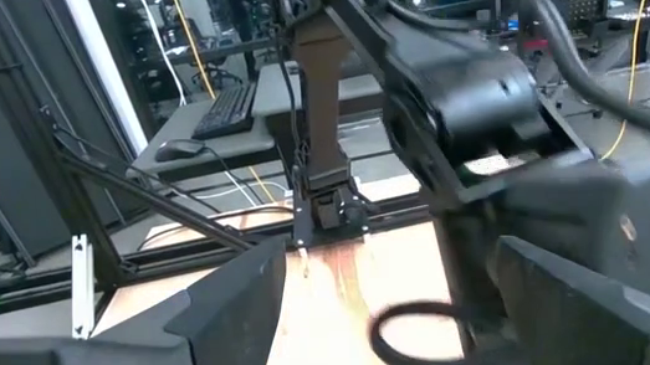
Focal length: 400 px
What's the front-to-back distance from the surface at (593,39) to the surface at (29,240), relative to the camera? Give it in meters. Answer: 0.57 meters
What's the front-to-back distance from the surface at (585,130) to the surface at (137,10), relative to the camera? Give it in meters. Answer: 0.57 meters
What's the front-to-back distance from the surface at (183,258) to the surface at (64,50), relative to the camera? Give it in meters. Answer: 2.14 meters
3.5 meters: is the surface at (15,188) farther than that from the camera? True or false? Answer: false
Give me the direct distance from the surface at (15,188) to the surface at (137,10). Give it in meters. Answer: 1.67 meters
